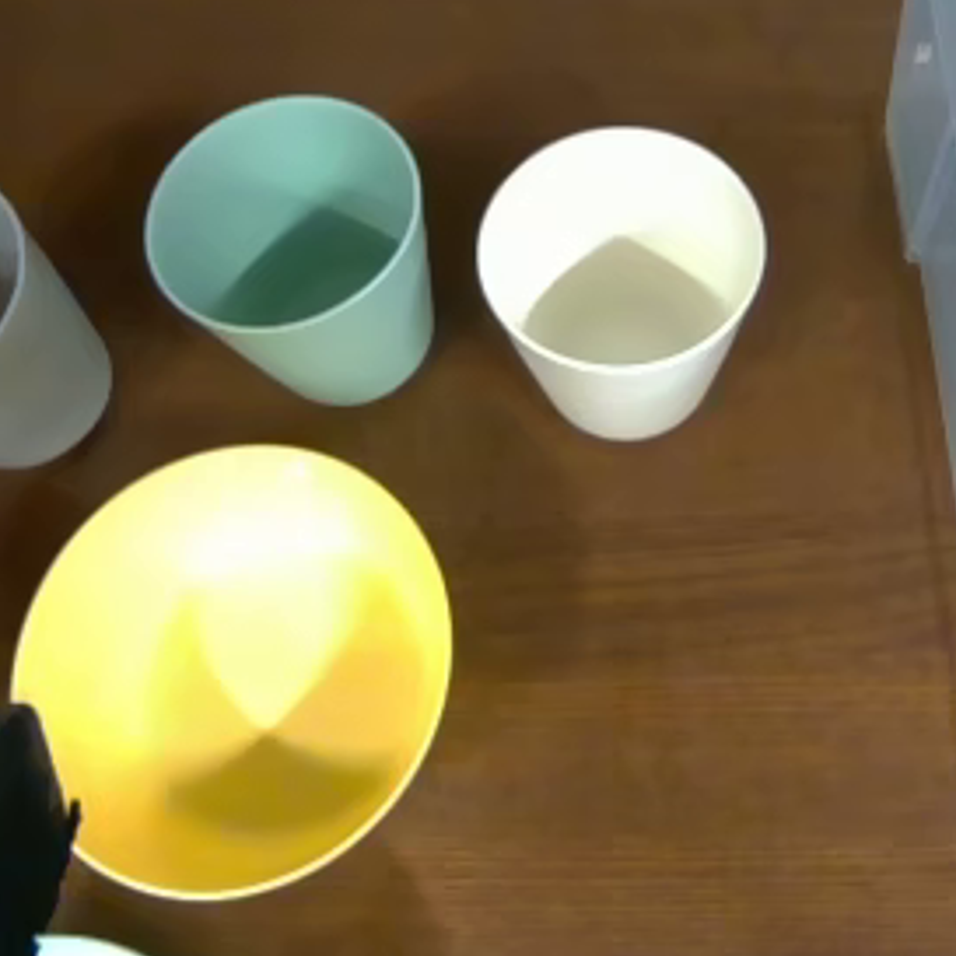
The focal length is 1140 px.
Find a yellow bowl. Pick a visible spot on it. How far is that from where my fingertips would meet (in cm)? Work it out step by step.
Where the fingertips would meet: pixel (606, 762), depth ~ 9.5 cm
Yellow bowl: pixel (236, 632), depth ~ 35.0 cm
Forward = object depth - fingertip depth = 35.0 - 9.5 = 25.5 cm
Right of the fingertips ~ -11.7 cm
Down from the fingertips ~ 5.0 cm
Straight-line distance = sqrt(forward**2 + right**2 + down**2) = sqrt(25.5**2 + (-11.7)**2 + 5.0**2) = 28.5 cm
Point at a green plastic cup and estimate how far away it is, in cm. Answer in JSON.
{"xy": [288, 204], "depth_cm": 36.6}
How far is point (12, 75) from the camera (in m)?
0.447
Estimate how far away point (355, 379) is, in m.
0.357
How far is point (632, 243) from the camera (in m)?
0.371
